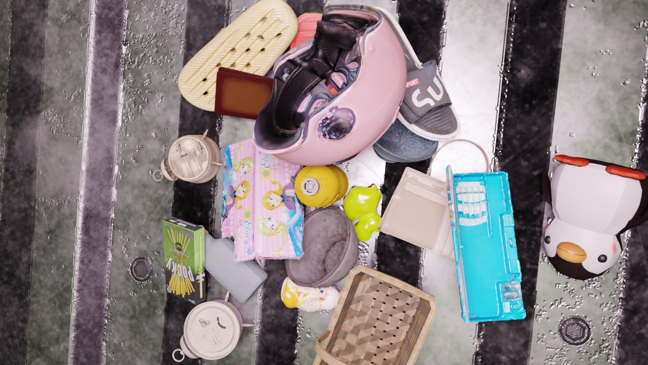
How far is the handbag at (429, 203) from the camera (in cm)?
77.4
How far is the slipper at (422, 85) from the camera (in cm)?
76.2
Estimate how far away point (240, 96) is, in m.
0.82
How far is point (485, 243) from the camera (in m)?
0.66
